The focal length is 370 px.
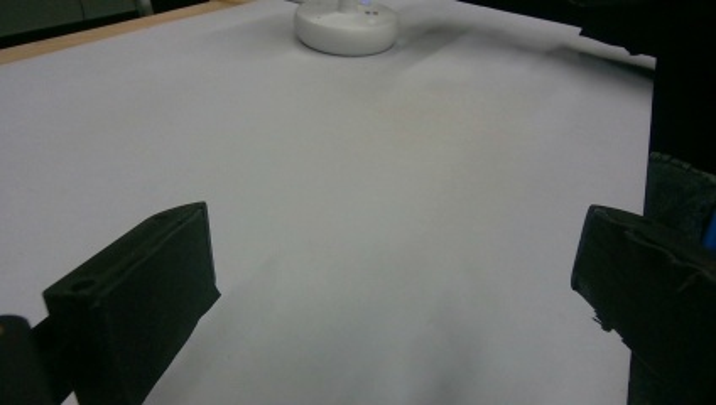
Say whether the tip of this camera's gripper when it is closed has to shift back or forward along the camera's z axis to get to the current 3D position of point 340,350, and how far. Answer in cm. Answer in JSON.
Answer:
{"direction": "forward", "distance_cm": 4.2}

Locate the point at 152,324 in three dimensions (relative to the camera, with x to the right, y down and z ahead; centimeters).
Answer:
(-3.8, 2.3, 6.8)

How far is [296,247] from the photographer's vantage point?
19.5 centimetres

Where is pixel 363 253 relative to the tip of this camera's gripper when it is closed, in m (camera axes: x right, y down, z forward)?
(-0.007, 0.020, 0.082)

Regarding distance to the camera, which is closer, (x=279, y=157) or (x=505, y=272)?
(x=505, y=272)

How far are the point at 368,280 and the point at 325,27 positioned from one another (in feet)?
0.953

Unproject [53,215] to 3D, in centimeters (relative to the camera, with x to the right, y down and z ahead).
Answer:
(-16.8, 0.7, 20.0)

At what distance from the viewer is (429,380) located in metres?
0.148

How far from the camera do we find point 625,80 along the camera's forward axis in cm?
39.2

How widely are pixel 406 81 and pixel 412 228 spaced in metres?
0.195

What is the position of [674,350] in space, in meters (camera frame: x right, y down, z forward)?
(0.054, 0.025, 0.063)

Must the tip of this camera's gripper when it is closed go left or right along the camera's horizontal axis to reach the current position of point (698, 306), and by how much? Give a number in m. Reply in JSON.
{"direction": "right", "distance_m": 0.045}

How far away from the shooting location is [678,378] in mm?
62

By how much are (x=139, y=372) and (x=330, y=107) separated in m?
0.267

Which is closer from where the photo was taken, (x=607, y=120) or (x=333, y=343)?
(x=333, y=343)

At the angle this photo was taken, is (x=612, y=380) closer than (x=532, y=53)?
Yes

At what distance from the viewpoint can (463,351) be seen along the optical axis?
0.521 feet

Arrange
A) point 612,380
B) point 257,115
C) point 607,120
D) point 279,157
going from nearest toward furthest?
point 612,380
point 279,157
point 257,115
point 607,120

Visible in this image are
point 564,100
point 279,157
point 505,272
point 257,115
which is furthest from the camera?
point 564,100

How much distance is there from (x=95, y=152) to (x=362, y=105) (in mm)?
198

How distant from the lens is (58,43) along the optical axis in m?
0.400

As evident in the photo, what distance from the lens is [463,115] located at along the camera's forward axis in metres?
0.313

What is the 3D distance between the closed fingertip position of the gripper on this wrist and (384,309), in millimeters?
72

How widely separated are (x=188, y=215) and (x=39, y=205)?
18.8 cm

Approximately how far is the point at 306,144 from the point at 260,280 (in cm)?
11.9

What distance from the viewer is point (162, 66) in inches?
13.52

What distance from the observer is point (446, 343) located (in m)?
0.161
